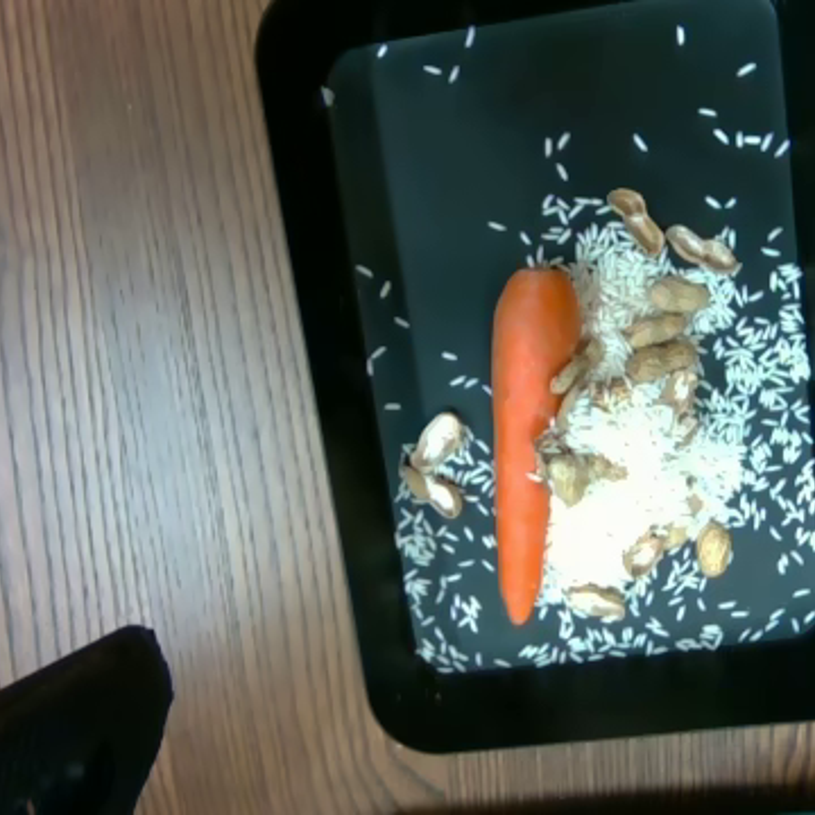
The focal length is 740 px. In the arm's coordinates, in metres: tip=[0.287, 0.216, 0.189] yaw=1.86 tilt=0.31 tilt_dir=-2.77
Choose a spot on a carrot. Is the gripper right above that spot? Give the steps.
Carrot: at (528, 431)
Where the gripper would land: (529, 437)
Gap right in the image ~ 0.000 m
Gap up in the image ~ 0.002 m
Image right, in the arm's axes = (cos(yaw), sin(yaw)) = (cos(1.86), sin(1.86)) = (-0.285, 0.958)
Image up, in the arm's axes = (-sin(yaw), cos(yaw)) = (-0.958, -0.285)
Move = gap right * image right + gap up * image up = 0.000 * (-0.285, 0.958) + 0.002 * (-0.958, -0.285) = (-0.002, -0.001) m
Goal = tip + move = (0.287, 0.216) + (-0.002, -0.001) = (0.285, 0.215) m
Distance to move = sqrt((-0.002)**2 + (-0.001)**2) = 0.002 m
Lined up (within 0.02 m)? 0.002 < 0.02, so yes
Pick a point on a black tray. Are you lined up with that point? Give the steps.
Black tray: at (333, 352)
Where the gripper would land: (529, 437)
Gap right in the image ~ -0.076 m
Gap up in the image ~ 0.029 m
Image right, in the arm's axes = (cos(yaw), sin(yaw)) = (cos(1.86), sin(1.86)) = (-0.285, 0.958)
Image up, in the arm's axes = (-sin(yaw), cos(yaw)) = (-0.958, -0.285)
Move = gap right * image right + gap up * image up = -0.076 * (-0.285, 0.958) + 0.029 * (-0.958, -0.285) = (-0.006, -0.081) m
Goal = tip + move = (0.287, 0.216) + (-0.006, -0.081) = (0.281, 0.135) m
Distance to move = sqrt((-0.006)**2 + (-0.081)**2) = 0.081 m
Lined up (within 0.02 m)? 0.081 >= 0.02, so no
